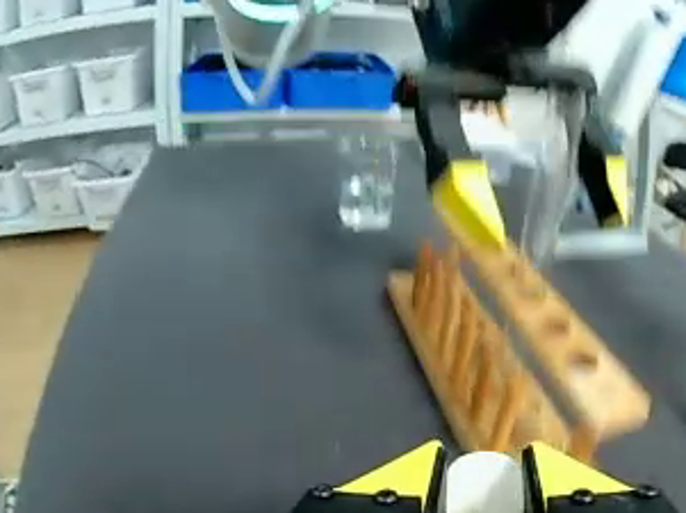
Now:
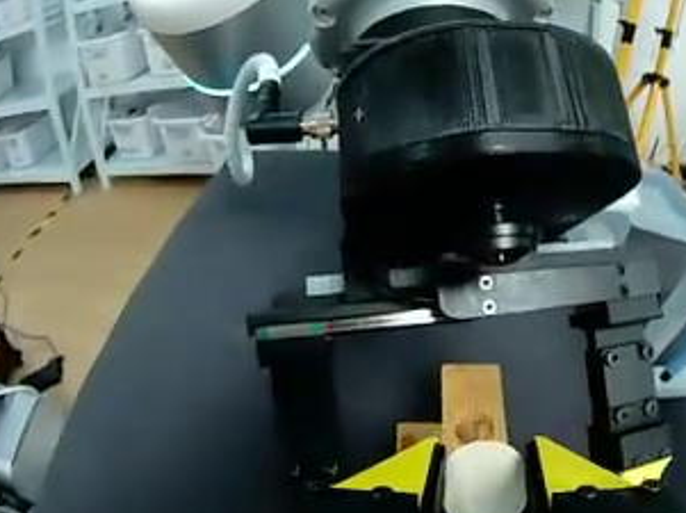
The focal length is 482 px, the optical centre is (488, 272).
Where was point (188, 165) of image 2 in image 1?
[58, 219]
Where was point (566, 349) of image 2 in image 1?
hidden
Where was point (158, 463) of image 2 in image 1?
[174, 348]
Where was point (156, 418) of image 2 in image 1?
[160, 318]
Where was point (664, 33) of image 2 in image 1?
hidden
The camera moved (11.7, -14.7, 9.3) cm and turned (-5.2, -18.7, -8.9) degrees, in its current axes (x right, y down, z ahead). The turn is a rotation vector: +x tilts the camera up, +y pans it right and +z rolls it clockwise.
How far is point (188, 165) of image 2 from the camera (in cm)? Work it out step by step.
Match in image 1: (58, 219)
Lens distortion: too large to triangulate
Depth by eye ≈ 180.4 cm
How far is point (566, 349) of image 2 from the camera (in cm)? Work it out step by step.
Match in image 1: hidden, so can't triangulate
Depth by eye ≈ 41.9 cm
